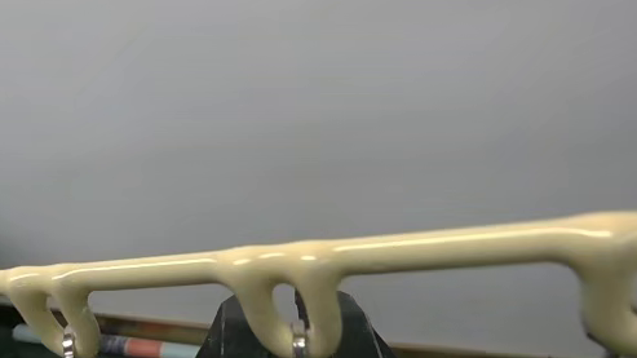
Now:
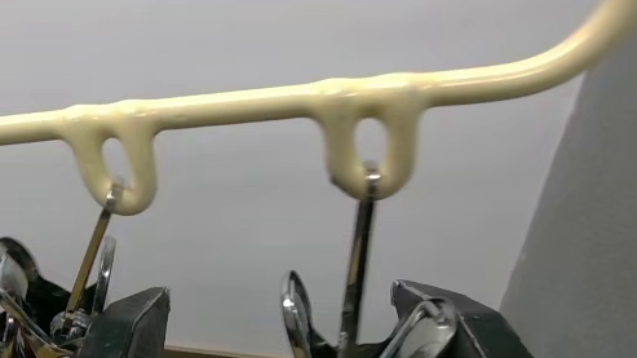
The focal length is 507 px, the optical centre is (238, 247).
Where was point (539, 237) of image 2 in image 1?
out of view
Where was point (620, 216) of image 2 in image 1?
out of view
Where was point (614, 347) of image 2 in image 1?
out of view
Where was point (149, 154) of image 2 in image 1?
moved
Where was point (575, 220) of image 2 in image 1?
out of view
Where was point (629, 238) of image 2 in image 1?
out of view
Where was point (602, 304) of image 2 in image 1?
out of view
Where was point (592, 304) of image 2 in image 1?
out of view
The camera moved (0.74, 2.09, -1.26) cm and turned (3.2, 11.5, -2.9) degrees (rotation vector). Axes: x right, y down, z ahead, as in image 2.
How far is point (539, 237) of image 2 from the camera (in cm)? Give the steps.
Match in image 1: out of view, so can't triangulate
Depth by eye ≈ 78.5 cm
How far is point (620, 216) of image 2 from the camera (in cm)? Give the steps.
Match in image 1: out of view, so can't triangulate
Depth by eye ≈ 63.0 cm
